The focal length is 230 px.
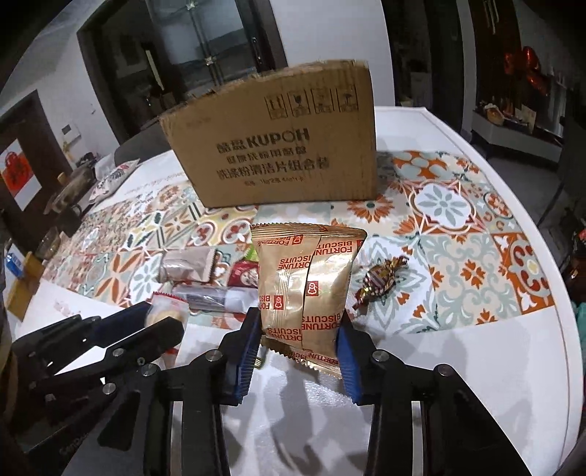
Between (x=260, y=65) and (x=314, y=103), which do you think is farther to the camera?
(x=260, y=65)

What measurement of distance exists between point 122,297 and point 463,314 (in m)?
0.38

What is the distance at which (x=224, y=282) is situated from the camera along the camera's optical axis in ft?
0.70

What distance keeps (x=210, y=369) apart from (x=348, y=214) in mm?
210

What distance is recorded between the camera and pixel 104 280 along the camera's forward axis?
0.27 m

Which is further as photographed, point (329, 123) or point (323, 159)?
point (323, 159)

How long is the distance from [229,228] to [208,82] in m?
1.51

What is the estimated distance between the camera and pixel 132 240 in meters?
0.32

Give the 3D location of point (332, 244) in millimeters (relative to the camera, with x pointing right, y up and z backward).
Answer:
(17, 3, -104)

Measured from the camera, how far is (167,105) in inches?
92.22

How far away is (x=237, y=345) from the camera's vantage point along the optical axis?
83 mm

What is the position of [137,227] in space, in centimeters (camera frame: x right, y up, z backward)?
(-29.8, 4.6, -34.5)

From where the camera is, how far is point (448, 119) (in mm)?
2059

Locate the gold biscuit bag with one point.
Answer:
(308, 286)

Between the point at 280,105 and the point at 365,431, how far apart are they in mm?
266

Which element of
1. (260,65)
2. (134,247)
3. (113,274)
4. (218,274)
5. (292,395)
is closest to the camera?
(292,395)

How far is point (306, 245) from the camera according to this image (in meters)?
0.11

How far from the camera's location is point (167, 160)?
1.893ft

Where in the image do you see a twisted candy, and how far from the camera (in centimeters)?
[381,280], 16.2 centimeters
